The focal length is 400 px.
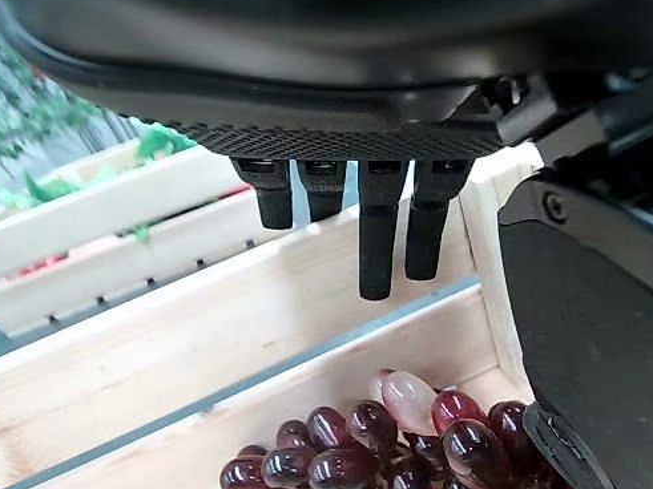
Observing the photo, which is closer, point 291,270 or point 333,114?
point 333,114

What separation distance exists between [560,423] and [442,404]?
88 mm

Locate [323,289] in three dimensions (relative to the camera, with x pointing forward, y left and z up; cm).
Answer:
(18.0, 0.1, -2.0)

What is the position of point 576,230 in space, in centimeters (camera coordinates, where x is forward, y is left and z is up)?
(6.2, -3.9, 0.2)

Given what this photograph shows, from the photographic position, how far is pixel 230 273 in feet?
0.556

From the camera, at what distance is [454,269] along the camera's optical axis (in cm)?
19.0

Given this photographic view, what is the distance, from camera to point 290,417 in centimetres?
19.9

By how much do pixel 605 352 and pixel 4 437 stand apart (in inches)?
9.09

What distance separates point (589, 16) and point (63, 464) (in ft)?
0.828

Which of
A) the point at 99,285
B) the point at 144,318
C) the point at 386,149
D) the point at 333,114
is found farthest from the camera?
the point at 99,285

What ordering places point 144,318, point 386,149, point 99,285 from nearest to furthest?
1. point 386,149
2. point 144,318
3. point 99,285

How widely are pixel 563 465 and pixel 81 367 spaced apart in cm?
18.1

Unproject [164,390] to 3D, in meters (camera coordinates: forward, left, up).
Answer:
(0.182, 0.073, -0.066)

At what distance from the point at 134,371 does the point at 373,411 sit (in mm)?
107

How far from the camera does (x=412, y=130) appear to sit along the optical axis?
0.259 ft

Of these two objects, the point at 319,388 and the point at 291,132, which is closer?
the point at 291,132

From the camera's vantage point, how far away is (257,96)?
6.0cm

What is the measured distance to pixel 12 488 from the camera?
193 mm

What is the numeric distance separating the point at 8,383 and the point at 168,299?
0.247 feet

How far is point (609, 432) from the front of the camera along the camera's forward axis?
71 millimetres

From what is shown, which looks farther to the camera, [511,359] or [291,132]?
[511,359]

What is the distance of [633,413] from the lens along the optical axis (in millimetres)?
65

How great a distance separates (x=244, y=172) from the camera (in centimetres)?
12.9
